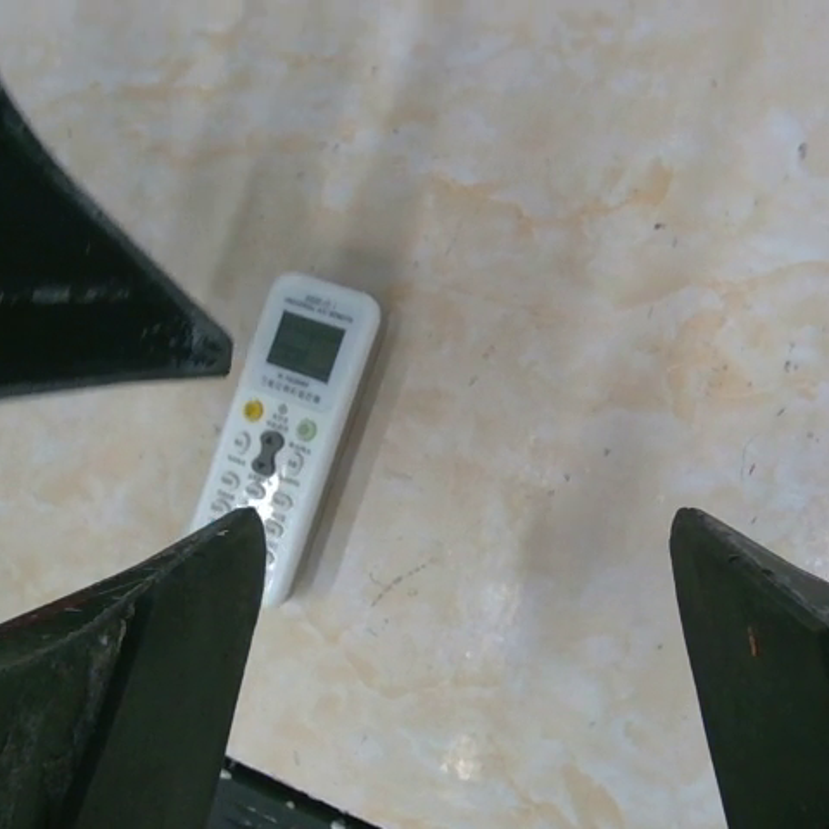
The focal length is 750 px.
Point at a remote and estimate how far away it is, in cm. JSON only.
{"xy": [311, 344], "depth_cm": 29.8}
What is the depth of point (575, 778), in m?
0.282
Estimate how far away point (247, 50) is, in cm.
34.3
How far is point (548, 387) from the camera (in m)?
0.298
